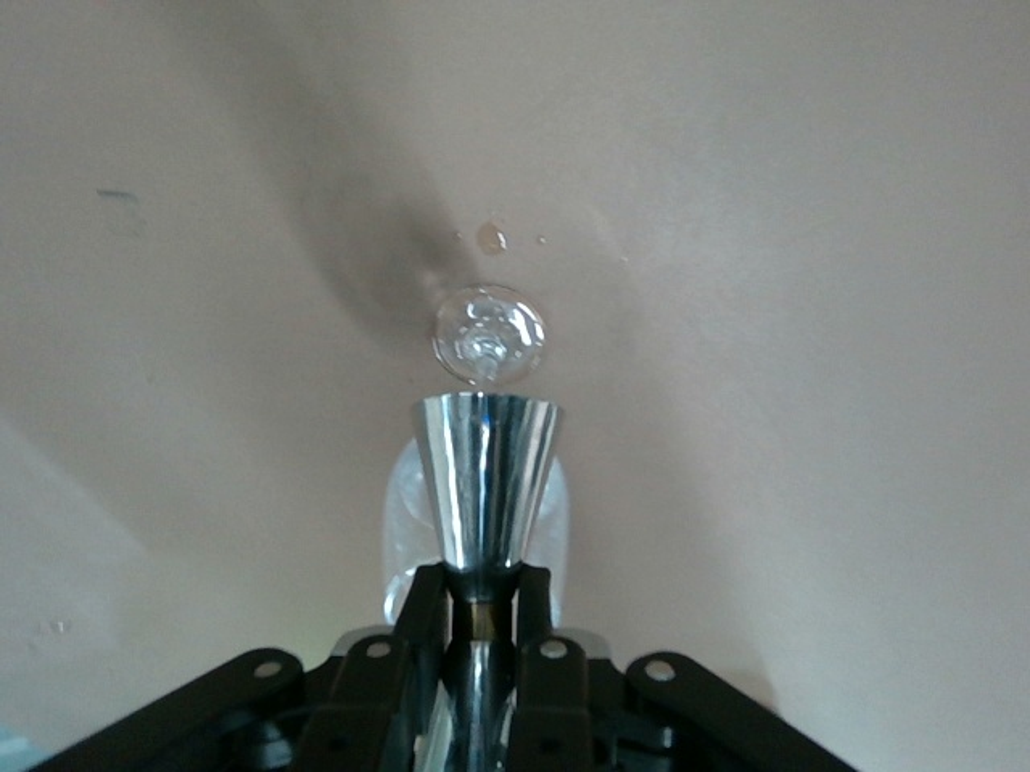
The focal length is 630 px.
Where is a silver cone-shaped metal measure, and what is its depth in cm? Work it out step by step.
Location: (485, 443)
Endpoints: (487, 394), (487, 600)
Size in the image = 600 - 394 = 206 px
Real size ≈ 4.8 cm
Depth = focal length · real size / size in the image = 630 · 4.8 / 206 = 14.7 cm
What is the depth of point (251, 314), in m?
0.369
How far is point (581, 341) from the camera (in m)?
0.382
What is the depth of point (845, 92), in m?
0.304
